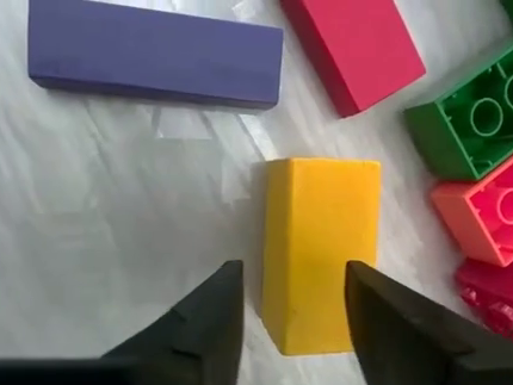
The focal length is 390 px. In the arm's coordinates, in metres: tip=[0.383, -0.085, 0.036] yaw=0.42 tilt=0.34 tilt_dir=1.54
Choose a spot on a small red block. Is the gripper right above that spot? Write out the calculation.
Small red block: pixel (353, 35)
Where the gripper would land: (287, 275)
Offset right in the image: about 0.025 m
Offset up in the image: about 0.076 m
Image right, in the arm's axes = (cos(yaw), sin(yaw)) = (cos(0.42), sin(0.42)) = (0.913, 0.408)
Image up, in the arm's axes = (-sin(yaw), cos(yaw)) = (-0.408, 0.913)
Move = offset right * image right + offset up * image up = 0.025 * (0.913, 0.408) + 0.076 * (-0.408, 0.913) = (-0.008, 0.080) m
Goal = tip + move = (0.383, -0.085) + (-0.008, 0.080) = (0.375, -0.005) m
Distance to move = sqrt((-0.008)^2 + 0.080^2) = 0.080 m
Lined up (within 0.02 m)? 0.080 >= 0.02, so no
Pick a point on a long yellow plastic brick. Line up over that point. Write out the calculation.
Long yellow plastic brick: pixel (323, 191)
Where the gripper would land: (287, 275)
Offset right in the image: about 0.011 m
Offset up in the image: about 0.025 m
Image right, in the arm's axes = (cos(yaw), sin(yaw)) = (cos(0.42), sin(0.42)) = (0.913, 0.408)
Image up, in the arm's axes = (-sin(yaw), cos(yaw)) = (-0.408, 0.913)
Move = offset right * image right + offset up * image up = 0.011 * (0.913, 0.408) + 0.025 * (-0.408, 0.913) = (0.000, 0.027) m
Goal = tip + move = (0.383, -0.085) + (0.000, 0.027) = (0.383, -0.058) m
Distance to move = sqrt(0.000^2 + 0.027^2) = 0.027 m
Lined up already (within 0.02 m)? 0.027 >= 0.02, so no
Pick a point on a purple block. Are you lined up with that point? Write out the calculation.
Purple block: pixel (112, 49)
Where the gripper would land: (287, 275)
Offset right in the image: about -0.050 m
Offset up in the image: about 0.066 m
Image right, in the arm's axes = (cos(yaw), sin(yaw)) = (cos(0.42), sin(0.42)) = (0.913, 0.408)
Image up, in the arm's axes = (-sin(yaw), cos(yaw)) = (-0.408, 0.913)
Move = offset right * image right + offset up * image up = -0.050 * (0.913, 0.408) + 0.066 * (-0.408, 0.913) = (-0.073, 0.040) m
Goal = tip + move = (0.383, -0.085) + (-0.073, 0.040) = (0.310, -0.045) m
Distance to move = sqrt((-0.073)^2 + 0.040^2) = 0.083 m
Lined up (within 0.02 m)? 0.083 >= 0.02, so no
